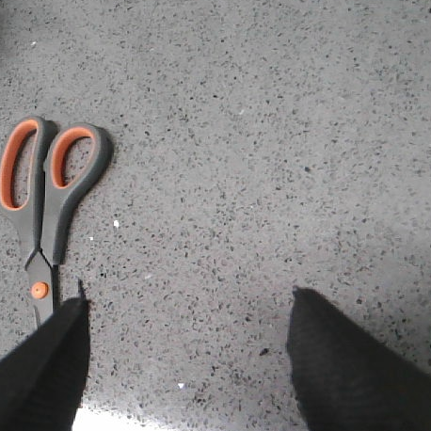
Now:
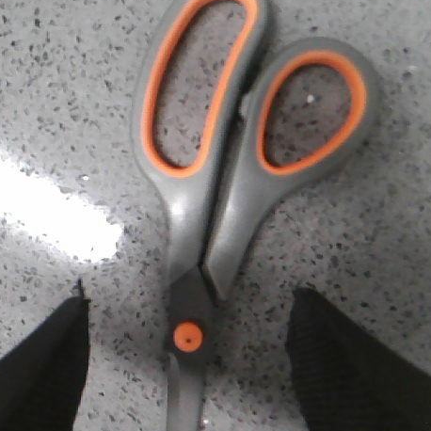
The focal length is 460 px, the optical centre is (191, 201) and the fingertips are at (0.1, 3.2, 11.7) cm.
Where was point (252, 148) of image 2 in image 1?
[51, 181]
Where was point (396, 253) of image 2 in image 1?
[146, 206]
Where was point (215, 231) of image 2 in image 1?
[42, 228]
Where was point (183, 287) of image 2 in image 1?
[32, 265]
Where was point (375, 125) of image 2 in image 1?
[117, 152]
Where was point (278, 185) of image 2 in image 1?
[66, 193]
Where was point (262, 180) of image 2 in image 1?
[57, 193]
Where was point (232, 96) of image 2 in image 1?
[37, 163]
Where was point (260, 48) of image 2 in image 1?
[48, 140]
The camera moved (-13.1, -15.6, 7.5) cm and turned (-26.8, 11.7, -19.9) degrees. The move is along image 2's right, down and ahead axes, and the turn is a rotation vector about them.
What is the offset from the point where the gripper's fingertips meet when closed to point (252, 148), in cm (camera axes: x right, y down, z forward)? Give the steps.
In image 1: (51, 181)
Lens distortion: small
Without the rotation = (51, 181) rotated by (26.8, -11.7, 19.9) degrees = (-33, -152)
Shift in y = -152 - 148 = -300 px
Pixels from centre = -152 - 201 = -353 px
Depth = (focal length * move down - pixels from centre * move ahead) / shift = (460 * (-15.6) - (-353) * 7.5) / (-300) = (-7176 - (-2647.5)) / (-300) = -4528.5 / (-300) = 15.1 cm
Right of the camera = (x - centre x) * depth / focal length = (252 - 191) * 15.1 / 460 = 2.0 cm
Down from the camera = (y - centre y) * depth / focal length = (148 - 201) * 15.1 / 460 = -1.7 cm
From the fingertips = (right, down, depth) - fingertips = (2.0, -1.7, 15.1) - (0.1, 3.2, 11.7) = (1.9, -4.9, 3.4) cm
Is that point where the fingertips would close? no
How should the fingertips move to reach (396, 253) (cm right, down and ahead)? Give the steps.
In image 1: (146, 206)
Lens distortion: small
Without the rotation = (146, 206) rotated by (26.8, -11.7, 19.9) degrees = (79, -64)
Shift in x = 79 - 396 = -317 px
Pixels from centre = 79 - 191 = -112 px
Depth = (focal length * move right - pixels from centre * move ahead) / shift = (460 * (-13.1) - (-112) * 7.5) / (-317) = (-6026 - (-840)) / (-317) = -5186 / (-317) = 16.4 cm
Right of the camera = (x - centre x) * depth / focal length = (396 - 191) * 16.4 / 460 = 7.3 cm
Down from the camera = (y - centre y) * depth / focal length = (253 - 201) * 16.4 / 460 = 1.9 cm
From the fingertips = (right, down, depth) - fingertips = (7.3, 1.9, 16.4) - (0.1, 3.2, 11.7) = (7.2, -1.3, 4.7) cm
Is that point where the fingertips would close? no
